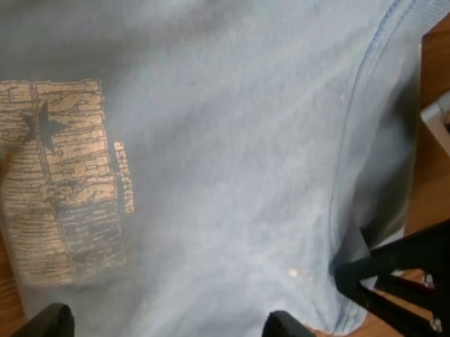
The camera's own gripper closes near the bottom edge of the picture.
Robot: what's my move to the grey garment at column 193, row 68 in my own frame, on all axes?
0.010 metres to the right, 0.037 metres up and 0.101 metres forward.

